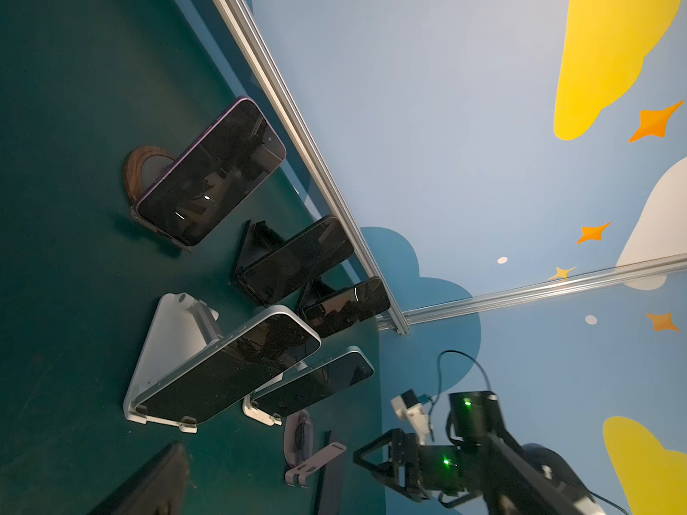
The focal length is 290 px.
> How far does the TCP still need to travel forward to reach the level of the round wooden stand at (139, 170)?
22.9 cm
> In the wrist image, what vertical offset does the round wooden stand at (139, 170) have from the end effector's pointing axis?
up 4.6 cm
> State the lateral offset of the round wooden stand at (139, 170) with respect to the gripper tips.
left 18.7 cm
